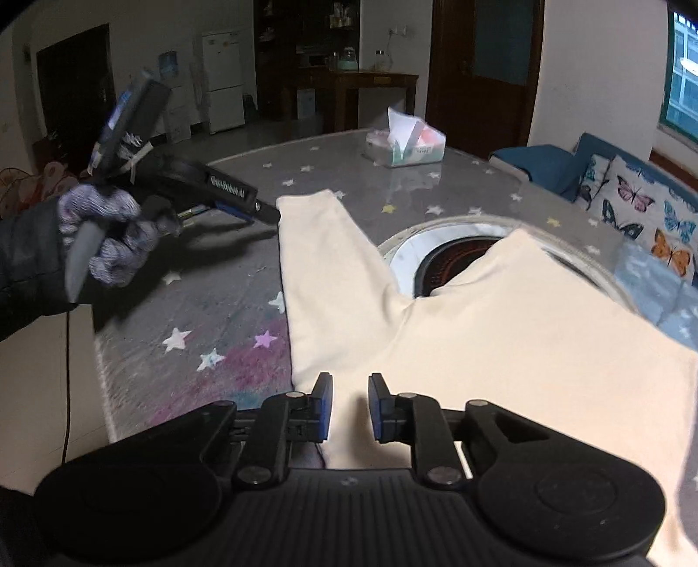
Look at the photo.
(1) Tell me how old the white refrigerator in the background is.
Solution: I can't tell the refrigerator's age from a photo.
(2) The cream sweatshirt at pixel [501, 331] or the recessed hotplate at pixel [453, 257]: which one is farther away from the camera? Reply in plain English.
Solution: The recessed hotplate is further.
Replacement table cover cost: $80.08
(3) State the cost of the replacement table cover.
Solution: $80.08
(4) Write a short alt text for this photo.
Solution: A gloved hand uses a black gripper to hold a corner of cream fabric spread across a round grey table.
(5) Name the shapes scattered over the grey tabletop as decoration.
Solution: Small stars
(6) I'm wondering how far the recessed hotplate at pixel [453, 257] is from the cream sweatshirt at pixel [501, 331]. Reply in plain English.
Solution: Around 11.0 cm, point to point.
